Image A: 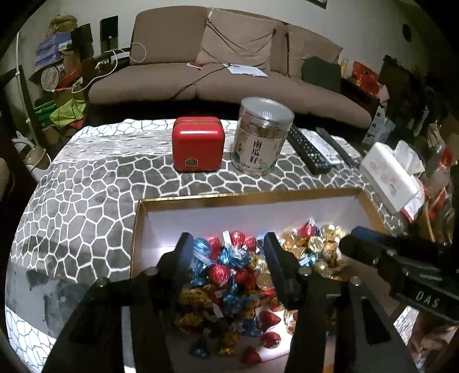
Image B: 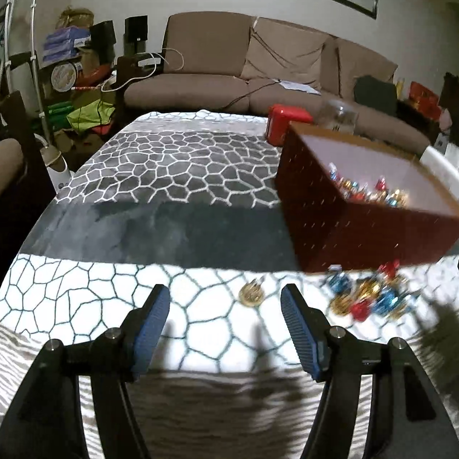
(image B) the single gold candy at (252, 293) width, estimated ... 2 centimetres
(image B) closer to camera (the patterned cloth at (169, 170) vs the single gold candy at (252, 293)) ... the single gold candy
